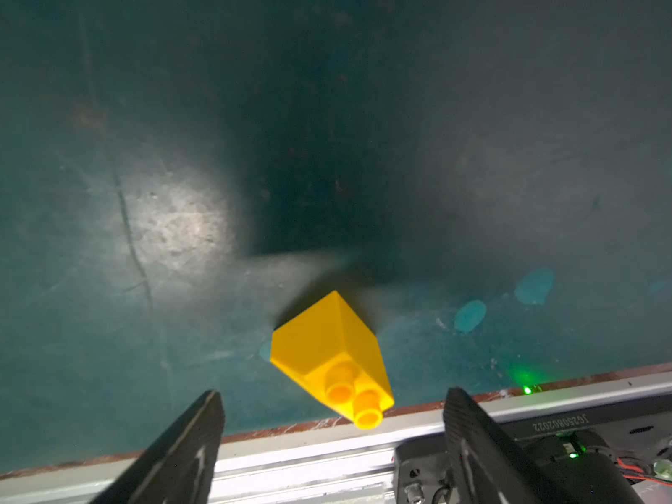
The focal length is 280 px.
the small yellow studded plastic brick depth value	9.2 centimetres
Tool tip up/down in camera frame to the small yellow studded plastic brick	Up
